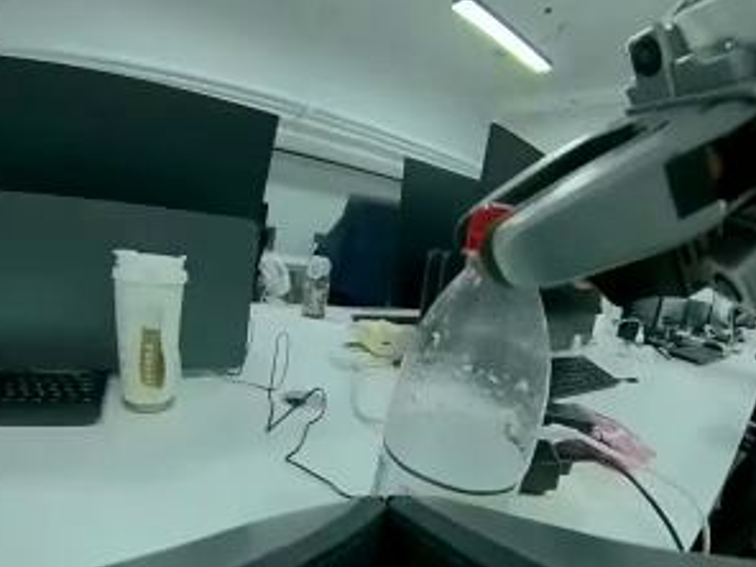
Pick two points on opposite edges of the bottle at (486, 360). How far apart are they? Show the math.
True span ≈ 5.7 cm
Edges: (412, 342), (548, 376)
Span in pixels = √((548 - 412)² + (376 - 342)²) = 140 px
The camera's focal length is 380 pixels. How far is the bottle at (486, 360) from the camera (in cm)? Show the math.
Depth = focal length × true span / span in pixels = 380 × 5.7 / 140 = 15.5 cm
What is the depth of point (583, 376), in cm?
83.3
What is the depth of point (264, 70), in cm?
273.0
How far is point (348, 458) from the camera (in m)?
0.425
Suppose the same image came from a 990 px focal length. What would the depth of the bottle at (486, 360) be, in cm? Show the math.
Depth = focal length × true span / span in pixels = 990 × 5.7 / 140 = 40.3 cm
